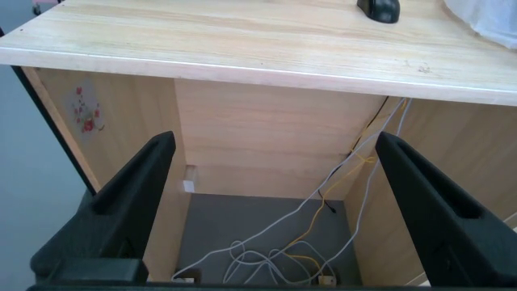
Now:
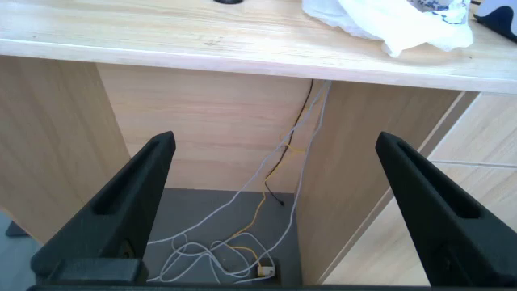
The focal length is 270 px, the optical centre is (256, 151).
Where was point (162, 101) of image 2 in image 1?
[233, 109]
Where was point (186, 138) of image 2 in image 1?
[247, 146]
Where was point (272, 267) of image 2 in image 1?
[333, 277]
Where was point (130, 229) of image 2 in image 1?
on the gripper
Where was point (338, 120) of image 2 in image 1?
[424, 132]
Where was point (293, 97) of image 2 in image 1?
[367, 106]
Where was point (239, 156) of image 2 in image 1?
[298, 164]
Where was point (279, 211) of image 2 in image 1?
[332, 218]
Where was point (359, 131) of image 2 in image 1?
[465, 145]
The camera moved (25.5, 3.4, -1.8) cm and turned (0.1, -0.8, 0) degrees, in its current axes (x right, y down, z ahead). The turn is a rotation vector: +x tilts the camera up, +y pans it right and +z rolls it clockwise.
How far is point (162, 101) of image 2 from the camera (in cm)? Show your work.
In image 1: (233, 109)
Lens distortion: small
Without the rotation = (233, 109) rotated by (-0.1, 0.8, 0) degrees = (237, 110)
Parallax in x = 237 - 162 = 75 px
Pixels from centre = 237 - 256 = -19 px
Depth = (focal length * move right - pixels from centre * move ahead) / parallax = (270 * 25.5 - (-19) * (-1.8)) / 75 = (6885 - 34.2) / 75 = 6850.8 / 75 = 91.3 cm
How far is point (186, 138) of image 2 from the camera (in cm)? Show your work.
In image 1: (247, 146)
Lens distortion: small
Without the rotation = (247, 146) rotated by (-0.1, 0.8, 0) degrees = (251, 146)
Parallax in x = 251 - 186 = 65 px
Pixels from centre = 251 - 256 = -5 px
Depth = (focal length * move right - pixels from centre * move ahead) / parallax = (270 * 25.5 - (-5) * (-1.8)) / 65 = (6885 - 9) / 65 = 6876 / 65 = 105.8 cm
